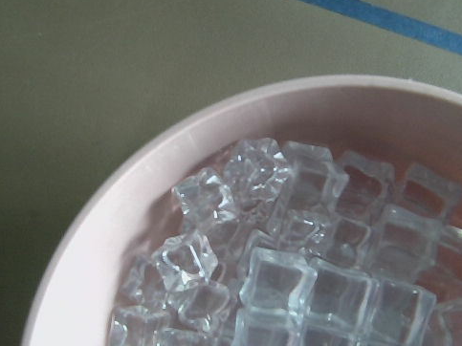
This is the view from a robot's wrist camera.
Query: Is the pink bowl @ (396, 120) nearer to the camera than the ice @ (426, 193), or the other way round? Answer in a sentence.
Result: In the comparison between the ice @ (426, 193) and the pink bowl @ (396, 120), the closer to the camera is the pink bowl.
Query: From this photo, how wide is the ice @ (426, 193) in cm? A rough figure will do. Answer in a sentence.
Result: The real width of the ice @ (426, 193) is roughly 2cm.
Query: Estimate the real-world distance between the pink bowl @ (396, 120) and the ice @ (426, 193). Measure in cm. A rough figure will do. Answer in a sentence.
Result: distance from the pink bowl @ (396, 120) to the ice @ (426, 193) is roughly 5cm
